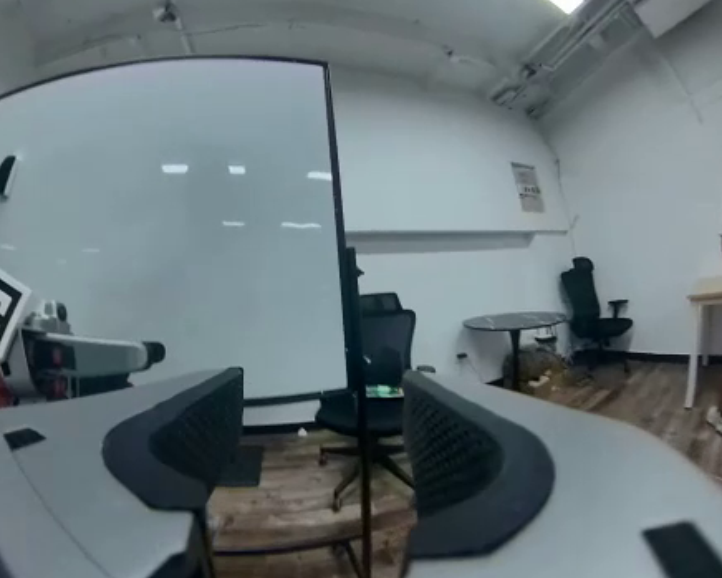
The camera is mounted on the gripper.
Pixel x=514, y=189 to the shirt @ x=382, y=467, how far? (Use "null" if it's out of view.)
null
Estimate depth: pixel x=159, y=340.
41.9 centimeters
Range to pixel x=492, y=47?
176.8 centimeters
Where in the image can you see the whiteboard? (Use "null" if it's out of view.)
x=168, y=227
